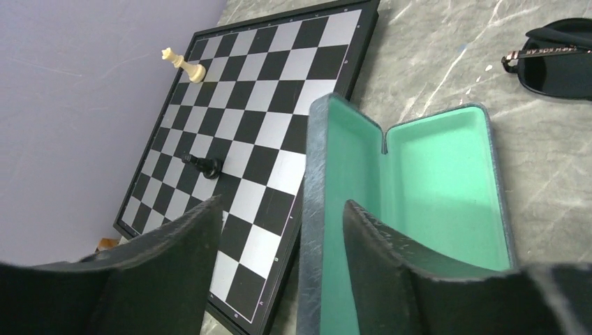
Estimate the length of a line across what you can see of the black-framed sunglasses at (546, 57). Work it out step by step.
Physical size ≈ 4.3 cm
Endpoints: (546, 25), (546, 95)
Apparent size = 95 - 25 = 70 px
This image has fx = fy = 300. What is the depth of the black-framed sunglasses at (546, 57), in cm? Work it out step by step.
Depth = focal length * physical size / apparent size = 300 * 4.3 / 70 = 18.4 cm
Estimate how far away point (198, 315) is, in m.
0.114
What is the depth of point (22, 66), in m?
0.353
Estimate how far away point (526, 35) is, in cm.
18.8
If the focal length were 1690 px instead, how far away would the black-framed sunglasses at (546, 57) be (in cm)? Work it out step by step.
Depth = focal length * physical size / apparent size = 1690 * 4.3 / 70 = 103.8 cm
